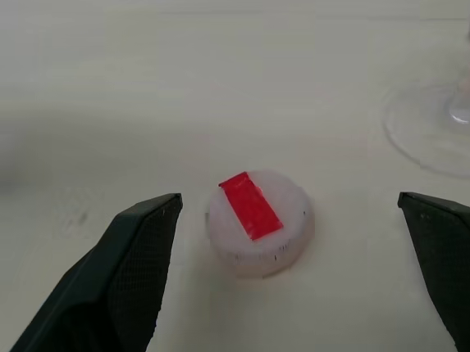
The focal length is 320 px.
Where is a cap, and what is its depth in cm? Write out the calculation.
Location: (261, 221)
Edge pixels: (213, 245), (307, 198)
Apparent size = √((307 - 213)² + (245 - 198)²) = 105 px
True size ≈ 3.7 cm
Depth = focal length · true size / apparent size = 320 · 3.7 / 105 = 11.3 cm
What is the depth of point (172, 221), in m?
0.092
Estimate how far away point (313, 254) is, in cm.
11.0
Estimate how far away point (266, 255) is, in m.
0.102
